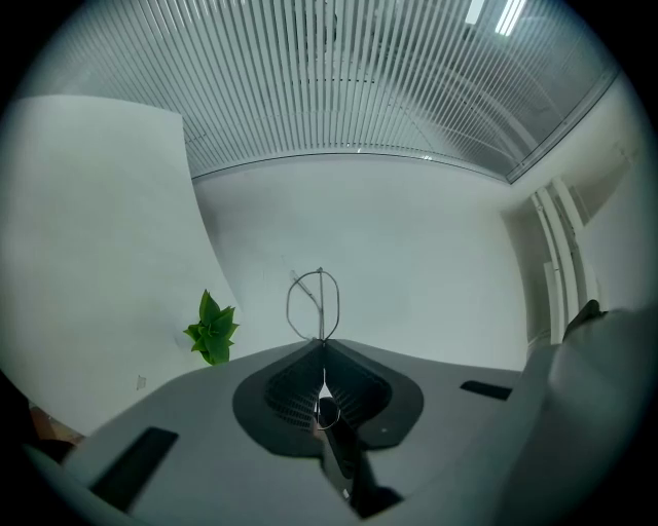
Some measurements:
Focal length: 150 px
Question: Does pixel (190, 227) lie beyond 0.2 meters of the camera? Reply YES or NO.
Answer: YES

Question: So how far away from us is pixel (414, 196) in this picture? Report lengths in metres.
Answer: 0.617

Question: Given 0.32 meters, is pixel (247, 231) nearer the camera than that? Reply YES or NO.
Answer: NO

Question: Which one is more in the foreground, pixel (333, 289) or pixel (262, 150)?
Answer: pixel (262, 150)

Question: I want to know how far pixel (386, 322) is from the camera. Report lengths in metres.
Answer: 0.640

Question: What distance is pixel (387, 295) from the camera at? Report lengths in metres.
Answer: 0.657

